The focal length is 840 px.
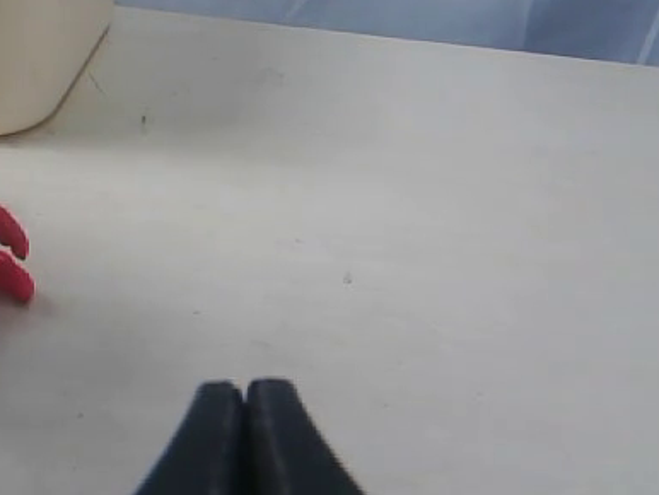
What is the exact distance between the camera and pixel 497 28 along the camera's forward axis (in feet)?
2.597

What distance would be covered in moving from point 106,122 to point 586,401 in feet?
1.034

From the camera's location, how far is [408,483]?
12.97 inches

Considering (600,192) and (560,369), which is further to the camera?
(600,192)

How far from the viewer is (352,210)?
1.550 feet

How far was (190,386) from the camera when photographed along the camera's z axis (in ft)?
1.146

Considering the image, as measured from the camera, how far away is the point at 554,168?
0.544m

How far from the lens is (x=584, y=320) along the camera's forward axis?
0.427 metres

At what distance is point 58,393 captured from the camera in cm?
33.5

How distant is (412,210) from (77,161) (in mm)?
193

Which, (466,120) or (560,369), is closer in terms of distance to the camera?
(560,369)

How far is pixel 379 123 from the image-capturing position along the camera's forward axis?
56.0 cm

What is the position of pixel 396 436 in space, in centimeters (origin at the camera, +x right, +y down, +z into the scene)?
(2.7, 7.6, 34.8)

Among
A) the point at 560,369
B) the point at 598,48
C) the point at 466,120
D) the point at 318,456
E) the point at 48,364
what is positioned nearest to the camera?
the point at 318,456

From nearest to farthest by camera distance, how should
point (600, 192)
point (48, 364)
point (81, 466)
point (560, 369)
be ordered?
point (81, 466)
point (48, 364)
point (560, 369)
point (600, 192)

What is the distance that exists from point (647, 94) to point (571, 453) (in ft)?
1.253

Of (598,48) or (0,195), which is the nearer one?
(0,195)

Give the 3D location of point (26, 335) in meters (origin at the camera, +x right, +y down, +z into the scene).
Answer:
(-0.132, 0.038, 0.358)

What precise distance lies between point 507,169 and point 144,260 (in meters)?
0.243

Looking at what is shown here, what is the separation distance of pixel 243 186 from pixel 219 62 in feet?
0.539

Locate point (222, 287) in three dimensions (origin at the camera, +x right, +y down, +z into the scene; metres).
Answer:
(-0.051, 0.019, 0.403)

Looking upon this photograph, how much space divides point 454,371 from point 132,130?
24.9 centimetres

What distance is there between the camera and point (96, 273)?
1.299 ft
